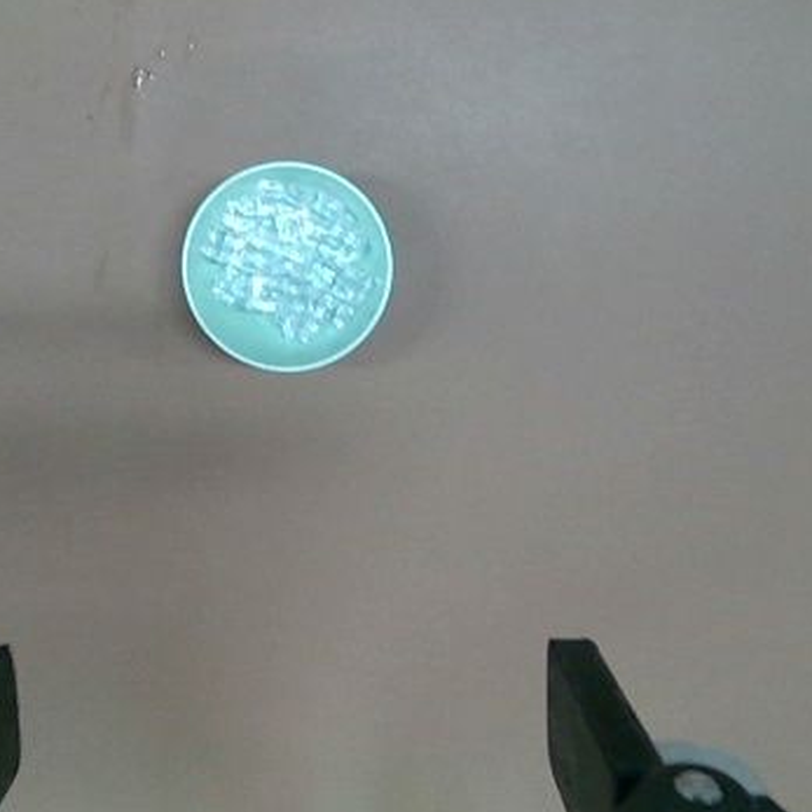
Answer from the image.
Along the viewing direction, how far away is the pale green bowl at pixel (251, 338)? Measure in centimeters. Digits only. 61.4
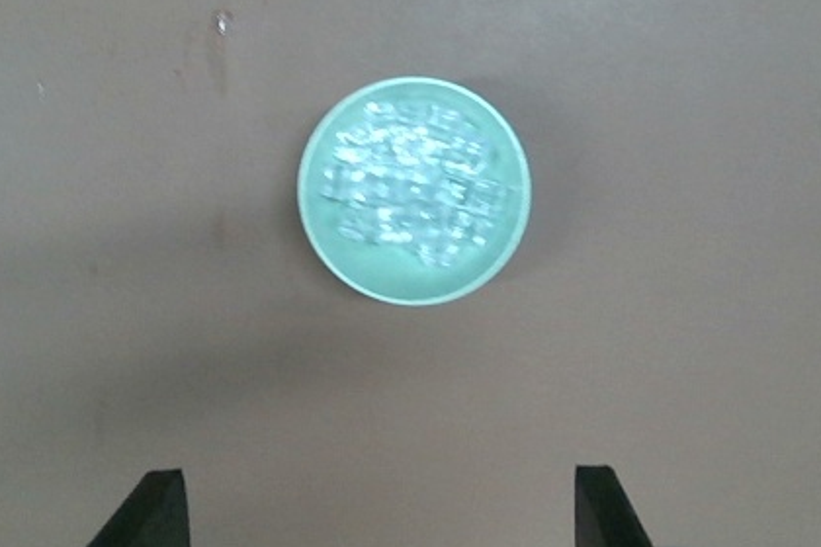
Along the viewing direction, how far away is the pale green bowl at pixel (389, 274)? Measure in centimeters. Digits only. 47.8
